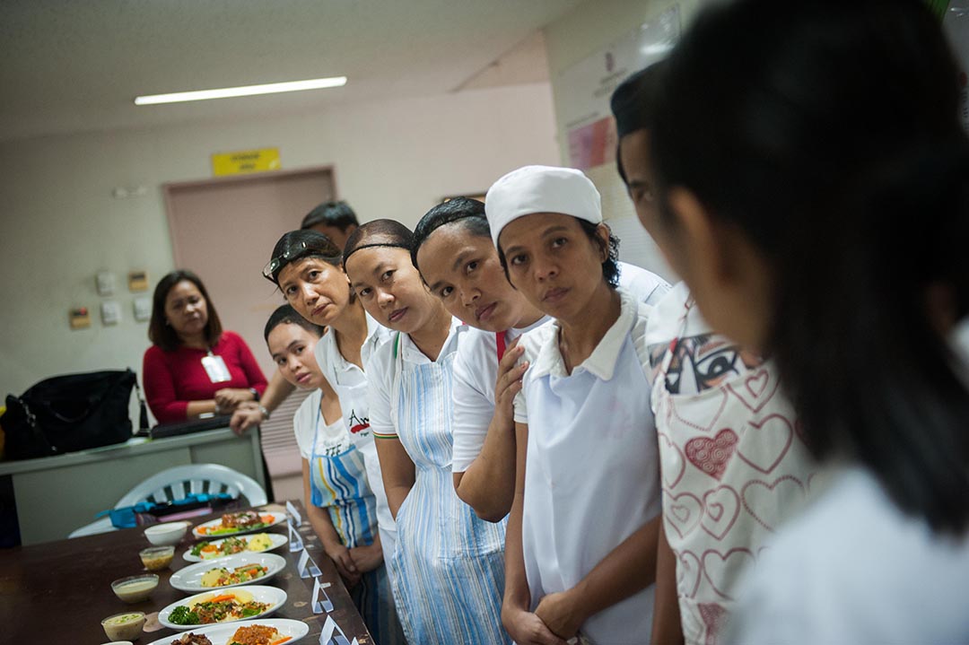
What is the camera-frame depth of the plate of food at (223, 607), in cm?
180.6
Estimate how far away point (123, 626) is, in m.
1.726
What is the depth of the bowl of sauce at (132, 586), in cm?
198.9
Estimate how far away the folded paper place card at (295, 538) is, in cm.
236.5
